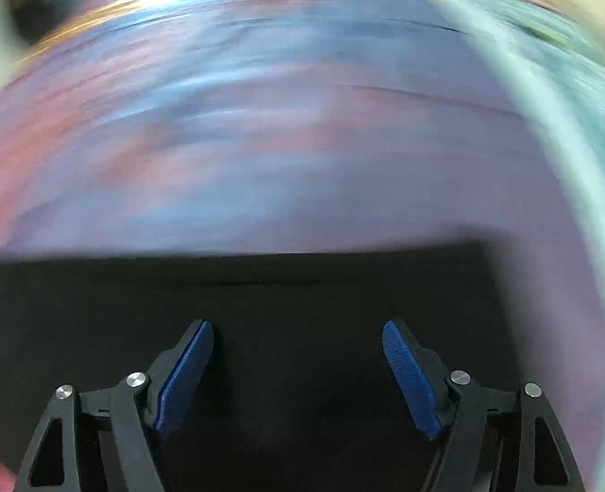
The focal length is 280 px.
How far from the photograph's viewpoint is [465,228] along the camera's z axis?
0.435 feet

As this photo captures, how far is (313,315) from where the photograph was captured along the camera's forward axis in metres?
0.11

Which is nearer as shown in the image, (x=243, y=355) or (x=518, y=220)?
(x=243, y=355)

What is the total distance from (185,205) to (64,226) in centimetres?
9.2

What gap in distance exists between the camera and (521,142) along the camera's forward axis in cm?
16.6

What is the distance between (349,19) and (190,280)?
1.092 ft

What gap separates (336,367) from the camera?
0.10m

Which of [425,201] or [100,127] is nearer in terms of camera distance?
[425,201]

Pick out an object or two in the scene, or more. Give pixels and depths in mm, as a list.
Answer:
- pants [294, 291]: 118 mm

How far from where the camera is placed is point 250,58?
0.642 feet

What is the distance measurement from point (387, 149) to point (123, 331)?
175 mm

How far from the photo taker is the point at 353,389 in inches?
3.95

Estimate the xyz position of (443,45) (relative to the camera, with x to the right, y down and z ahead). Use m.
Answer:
(0.168, -0.238, 0.230)

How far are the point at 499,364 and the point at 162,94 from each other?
0.941 ft

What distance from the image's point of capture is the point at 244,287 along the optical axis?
118 mm

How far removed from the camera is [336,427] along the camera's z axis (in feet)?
0.31

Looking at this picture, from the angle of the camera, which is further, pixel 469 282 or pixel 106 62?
pixel 106 62

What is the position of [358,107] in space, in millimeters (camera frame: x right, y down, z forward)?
(39, -95, 170)
